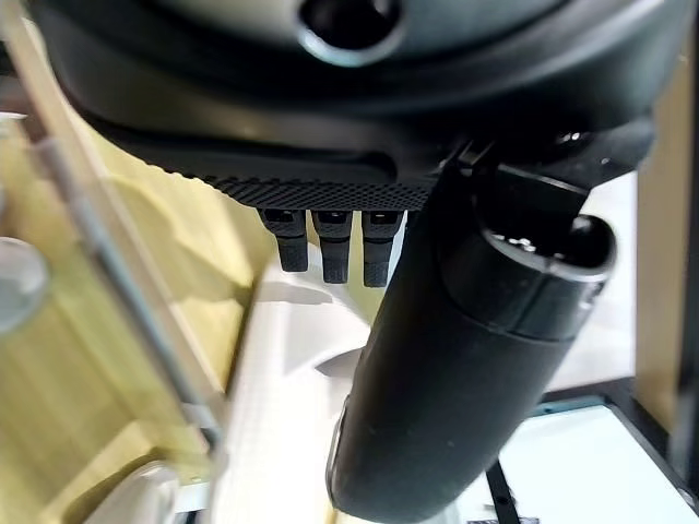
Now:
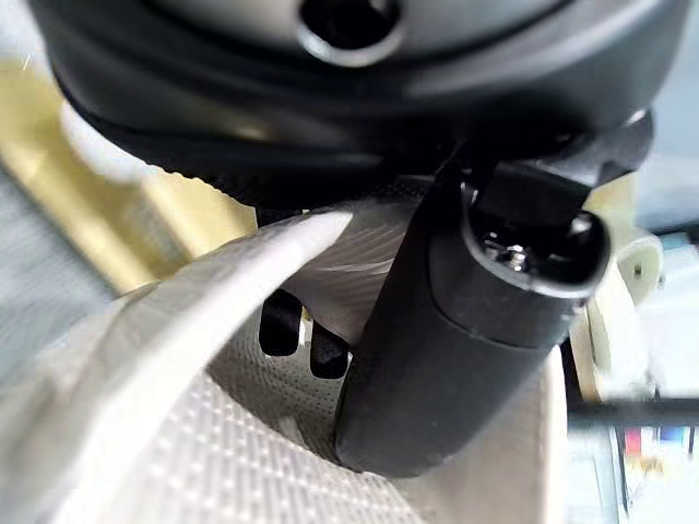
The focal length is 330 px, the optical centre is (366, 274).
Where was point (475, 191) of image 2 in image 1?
moved
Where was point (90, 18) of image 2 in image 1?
on the gripper
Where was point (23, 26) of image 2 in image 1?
out of view
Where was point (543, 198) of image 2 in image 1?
on the gripper
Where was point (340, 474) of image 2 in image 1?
out of view
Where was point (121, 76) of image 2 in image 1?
on the gripper
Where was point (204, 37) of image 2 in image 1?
on the gripper
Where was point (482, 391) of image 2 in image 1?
on the gripper
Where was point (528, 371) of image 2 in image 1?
on the gripper
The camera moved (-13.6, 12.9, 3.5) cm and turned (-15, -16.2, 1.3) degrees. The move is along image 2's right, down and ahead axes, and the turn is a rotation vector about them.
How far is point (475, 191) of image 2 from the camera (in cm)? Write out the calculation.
In image 1: it moved, so can't triangulate
Estimated depth ~ 5.6 cm
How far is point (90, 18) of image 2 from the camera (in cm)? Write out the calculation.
In image 1: it moves with the camera, so can't triangulate
Estimated depth ~ 4.0 cm
